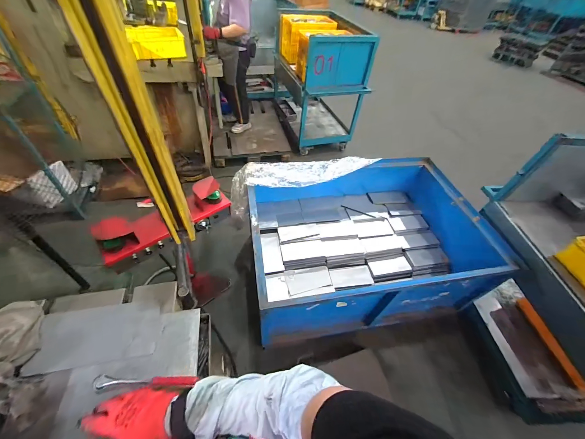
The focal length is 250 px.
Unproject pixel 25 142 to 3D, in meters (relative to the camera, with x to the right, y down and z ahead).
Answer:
(-1.582, -0.458, 1.463)

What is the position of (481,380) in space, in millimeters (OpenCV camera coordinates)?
(1127, 961, 1474)

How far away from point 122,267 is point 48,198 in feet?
4.594

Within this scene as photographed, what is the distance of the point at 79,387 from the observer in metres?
0.508

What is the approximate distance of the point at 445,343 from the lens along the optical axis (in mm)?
1510

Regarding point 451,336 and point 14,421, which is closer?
point 14,421

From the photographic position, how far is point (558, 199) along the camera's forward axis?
1.508 m

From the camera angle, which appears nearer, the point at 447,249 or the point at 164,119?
the point at 447,249

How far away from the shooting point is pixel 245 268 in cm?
174.1

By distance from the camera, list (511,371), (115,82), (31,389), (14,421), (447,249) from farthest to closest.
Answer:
(447,249) → (511,371) → (31,389) → (14,421) → (115,82)

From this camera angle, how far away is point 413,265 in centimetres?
166.6

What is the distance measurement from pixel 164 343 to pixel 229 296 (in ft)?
3.722

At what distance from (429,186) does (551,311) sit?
95.6cm

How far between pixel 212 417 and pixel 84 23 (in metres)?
0.555

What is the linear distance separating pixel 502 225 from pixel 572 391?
1.006m

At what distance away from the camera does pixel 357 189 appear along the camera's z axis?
6.108 ft

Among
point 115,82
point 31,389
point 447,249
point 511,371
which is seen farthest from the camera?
point 447,249

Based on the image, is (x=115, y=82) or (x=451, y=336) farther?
(x=451, y=336)

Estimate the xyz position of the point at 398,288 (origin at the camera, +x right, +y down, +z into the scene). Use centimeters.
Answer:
(64.3, 41.9, 150.1)

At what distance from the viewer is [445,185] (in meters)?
1.680

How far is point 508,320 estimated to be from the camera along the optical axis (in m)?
1.630

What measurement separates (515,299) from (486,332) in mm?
498

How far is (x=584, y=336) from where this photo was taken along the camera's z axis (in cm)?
105.6
